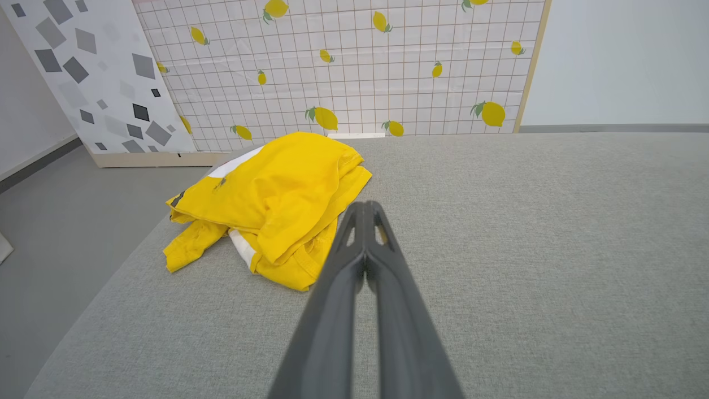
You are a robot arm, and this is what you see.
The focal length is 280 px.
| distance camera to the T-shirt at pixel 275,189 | 11.4 in |
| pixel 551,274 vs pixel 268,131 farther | pixel 268,131 |
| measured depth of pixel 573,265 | 9.7 in |
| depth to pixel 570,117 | 42.6 in |
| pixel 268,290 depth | 10.2 in |
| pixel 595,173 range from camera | 13.7 in |
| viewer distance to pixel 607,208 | 11.6 in |
